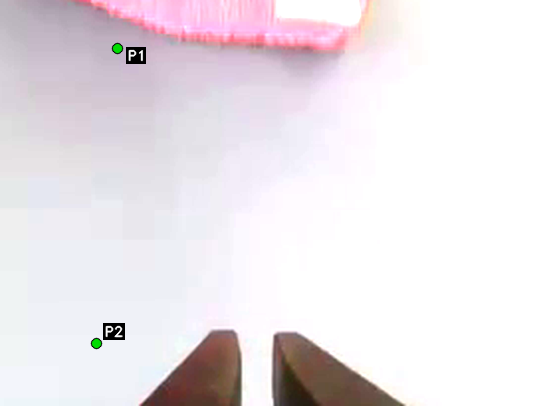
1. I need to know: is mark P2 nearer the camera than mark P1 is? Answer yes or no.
yes
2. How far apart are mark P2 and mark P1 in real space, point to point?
Estimated: 114 millimetres.
